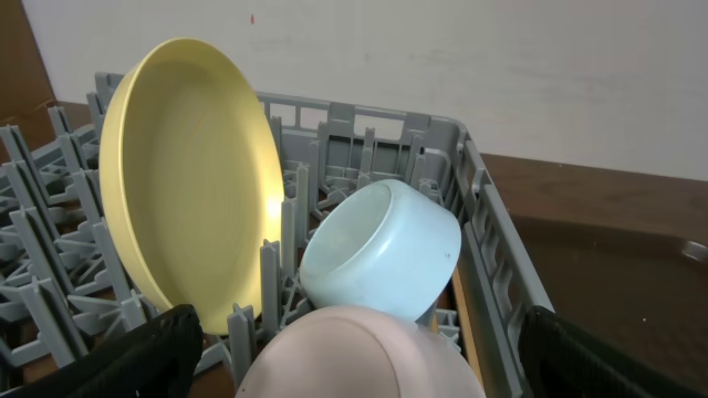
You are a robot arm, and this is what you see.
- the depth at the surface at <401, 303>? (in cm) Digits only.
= 20.5
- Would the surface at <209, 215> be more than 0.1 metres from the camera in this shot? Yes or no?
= Yes
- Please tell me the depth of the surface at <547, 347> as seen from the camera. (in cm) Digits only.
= 8.0
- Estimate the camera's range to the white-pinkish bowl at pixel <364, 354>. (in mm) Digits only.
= 145
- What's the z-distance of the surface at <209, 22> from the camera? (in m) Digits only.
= 0.543
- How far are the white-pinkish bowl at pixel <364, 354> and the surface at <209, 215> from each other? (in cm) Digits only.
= 16.6
